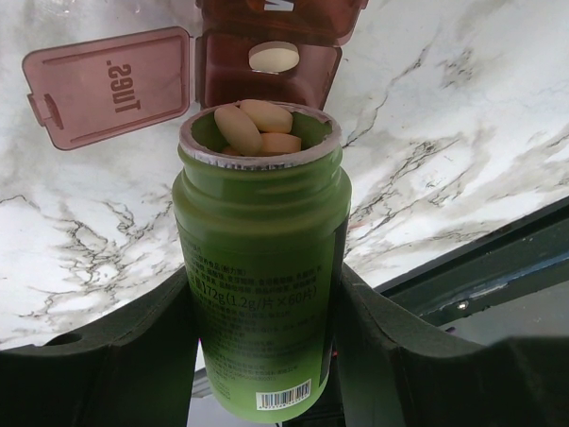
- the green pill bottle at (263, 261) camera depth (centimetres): 8.9
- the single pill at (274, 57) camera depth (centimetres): 11.7
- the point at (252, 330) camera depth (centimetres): 10.3
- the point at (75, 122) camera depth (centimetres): 9.1
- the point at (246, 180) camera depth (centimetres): 8.1
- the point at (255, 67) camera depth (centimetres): 11.9
